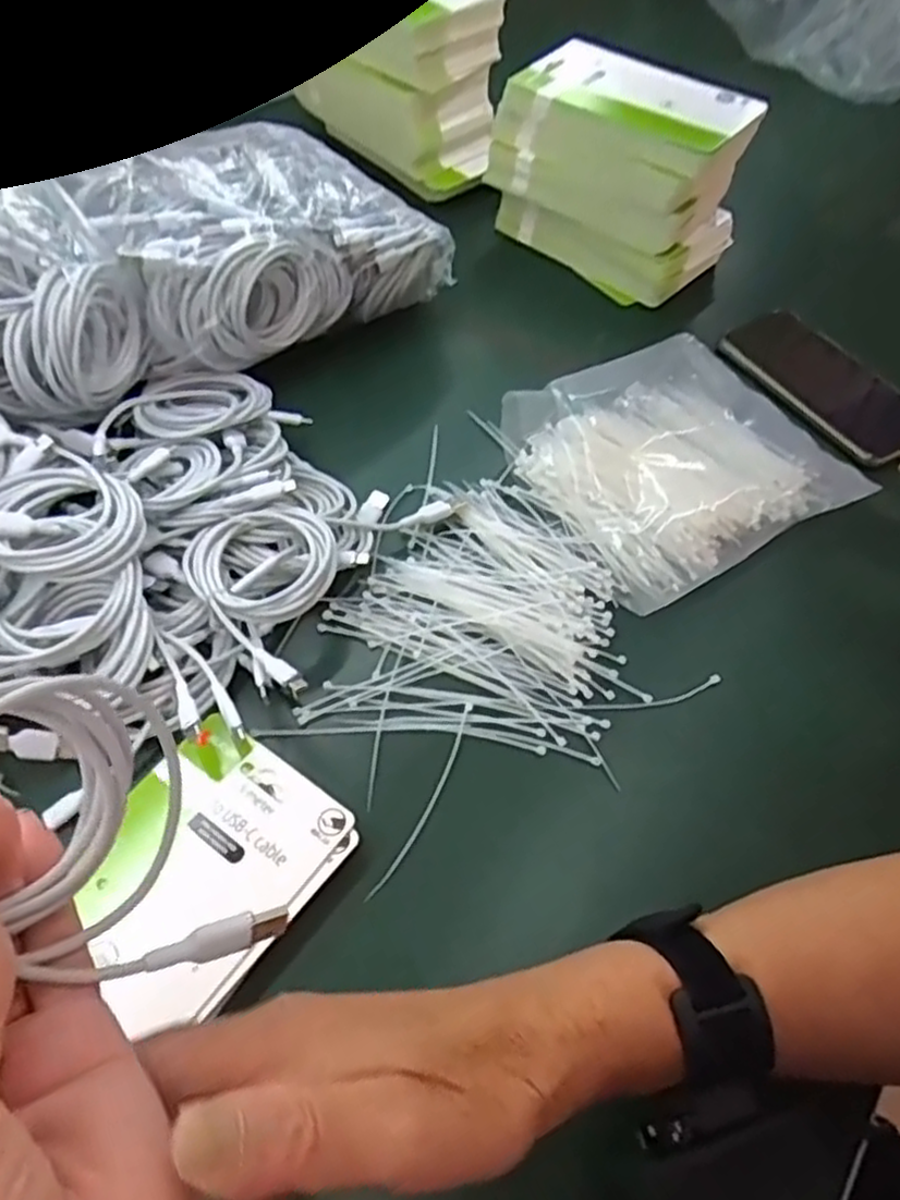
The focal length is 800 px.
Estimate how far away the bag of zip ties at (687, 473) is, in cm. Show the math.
Endpoints: (617, 601), (858, 470)
Physical size ≈ 18.7 cm
Apparent size = sqrt((858 - 617)^2 + (601 - 470)^2) = 274 px
Depth = focal length * physical size / apparent size = 800 * 18.7 / 274 = 54.6 cm
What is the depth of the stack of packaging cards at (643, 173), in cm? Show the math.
Endpoints: (491, 140), (732, 221)
Physical size ≈ 20.6 cm
Apparent size = sqrt((732 - 491)^2 + (221 - 140)^2) = 254 px
Depth = focal length * physical size / apparent size = 800 * 20.6 / 254 = 64.9 cm
